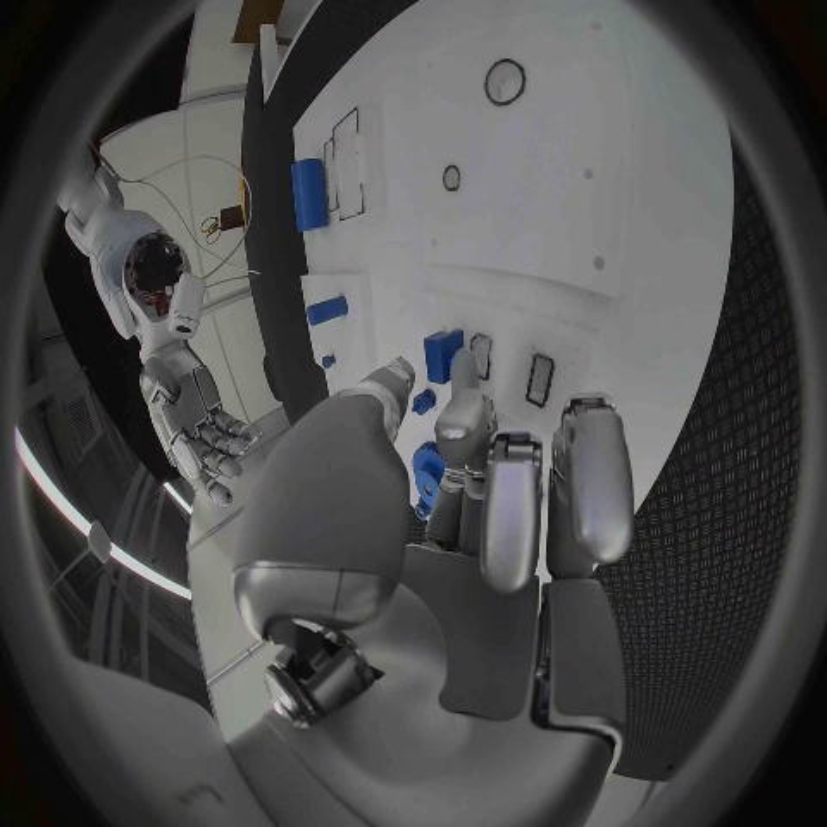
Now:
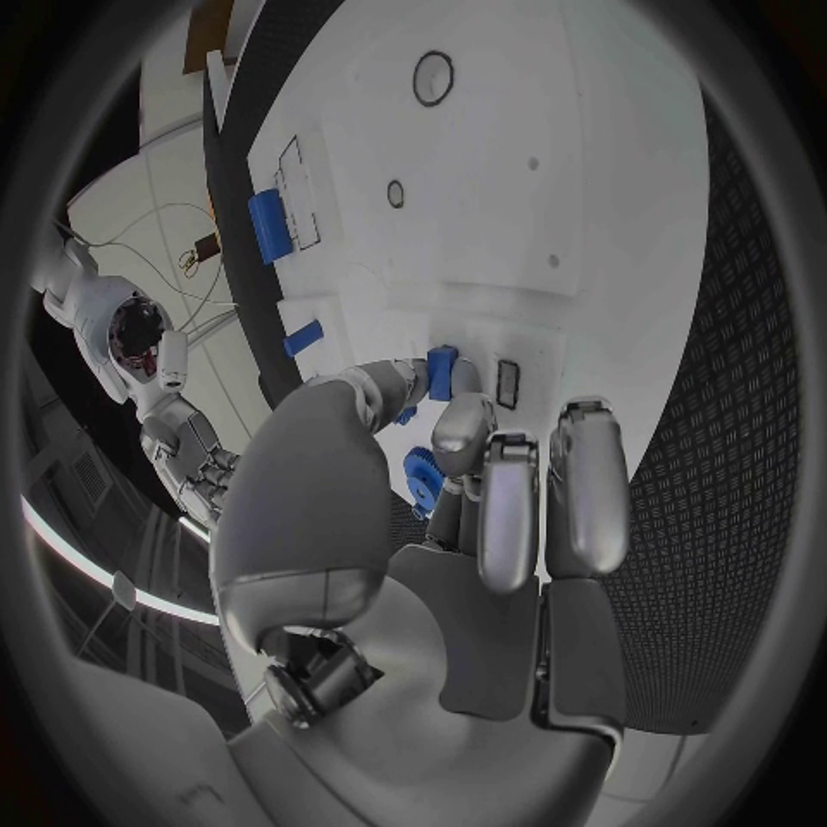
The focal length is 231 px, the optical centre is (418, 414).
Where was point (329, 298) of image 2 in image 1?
[359, 276]
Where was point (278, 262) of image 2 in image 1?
[308, 234]
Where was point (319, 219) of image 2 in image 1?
[367, 191]
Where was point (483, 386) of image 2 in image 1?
[514, 380]
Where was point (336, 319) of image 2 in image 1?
[364, 297]
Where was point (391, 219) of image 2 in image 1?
[444, 201]
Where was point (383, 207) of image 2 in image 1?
[437, 188]
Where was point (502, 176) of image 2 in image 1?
[558, 180]
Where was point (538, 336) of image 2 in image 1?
[575, 335]
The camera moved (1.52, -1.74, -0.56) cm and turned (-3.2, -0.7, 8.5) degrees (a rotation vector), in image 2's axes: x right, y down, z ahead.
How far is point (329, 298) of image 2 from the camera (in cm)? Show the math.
Match in image 1: (359, 276)
Lens distortion: too large to triangulate
Depth by eye ≈ 18.4 cm
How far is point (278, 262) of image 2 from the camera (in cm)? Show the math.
Match in image 1: (308, 234)
Lens distortion: too large to triangulate
Depth by eye ≈ 23.4 cm
